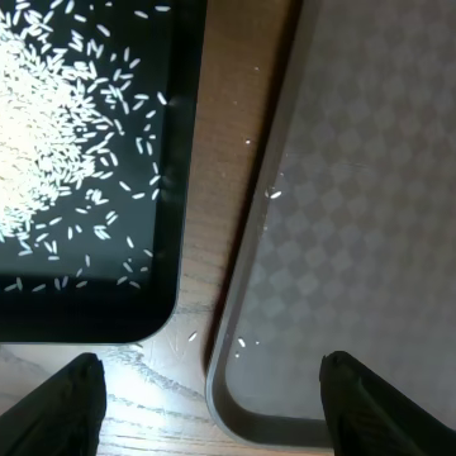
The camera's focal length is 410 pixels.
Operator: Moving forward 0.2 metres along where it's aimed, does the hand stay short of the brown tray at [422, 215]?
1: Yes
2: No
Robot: 2
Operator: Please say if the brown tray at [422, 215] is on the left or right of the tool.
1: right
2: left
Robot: 1
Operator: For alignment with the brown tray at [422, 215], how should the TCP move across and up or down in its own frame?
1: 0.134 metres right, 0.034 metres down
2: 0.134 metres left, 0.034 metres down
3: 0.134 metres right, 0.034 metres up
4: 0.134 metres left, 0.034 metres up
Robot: 1
